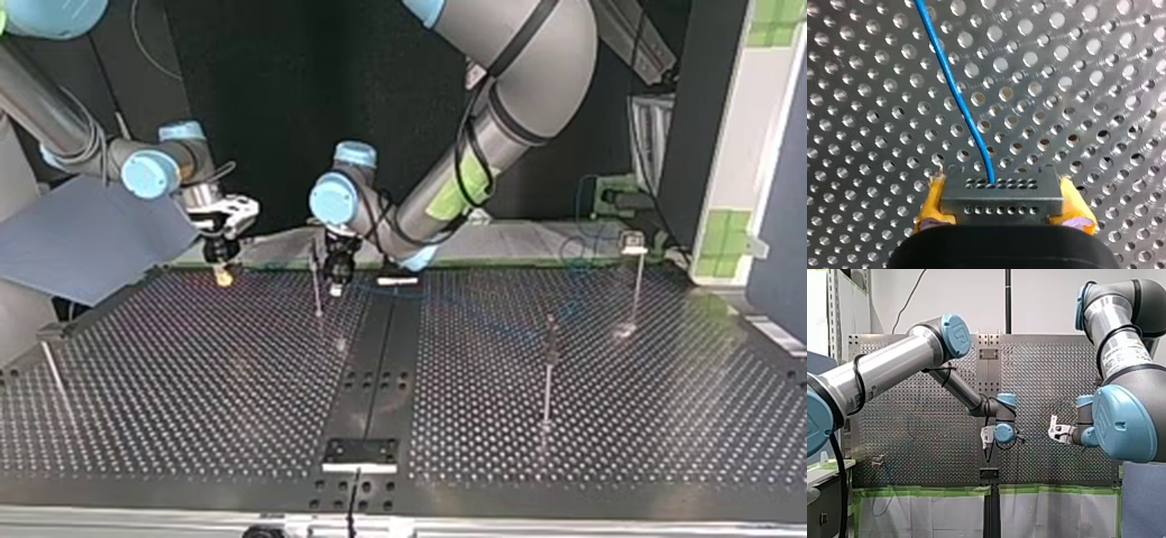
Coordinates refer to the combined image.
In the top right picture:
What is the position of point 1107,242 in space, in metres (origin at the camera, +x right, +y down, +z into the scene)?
(0.092, 0.082, 0.253)

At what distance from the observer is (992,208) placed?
0.11m

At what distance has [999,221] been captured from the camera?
0.11 metres

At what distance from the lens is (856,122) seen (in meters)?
0.26

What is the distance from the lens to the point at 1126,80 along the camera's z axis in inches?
8.49

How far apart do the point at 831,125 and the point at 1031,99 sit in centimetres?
15.4

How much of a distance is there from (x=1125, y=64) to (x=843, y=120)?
0.20 m

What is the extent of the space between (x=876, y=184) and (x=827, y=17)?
0.412 feet

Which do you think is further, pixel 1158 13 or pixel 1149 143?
pixel 1149 143

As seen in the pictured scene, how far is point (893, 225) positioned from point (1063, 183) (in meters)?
0.20

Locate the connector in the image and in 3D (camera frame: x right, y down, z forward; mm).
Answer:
(1000, 197), at (5, 21, 112)

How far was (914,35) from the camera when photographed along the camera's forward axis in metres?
0.23

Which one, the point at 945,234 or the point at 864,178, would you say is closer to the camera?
the point at 945,234

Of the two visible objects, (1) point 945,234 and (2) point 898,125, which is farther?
(2) point 898,125

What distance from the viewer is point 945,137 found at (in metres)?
0.25

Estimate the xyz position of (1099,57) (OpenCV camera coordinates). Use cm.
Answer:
(7.1, -4.9, 21.4)

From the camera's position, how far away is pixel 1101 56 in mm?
214

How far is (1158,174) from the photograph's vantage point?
23.0 centimetres
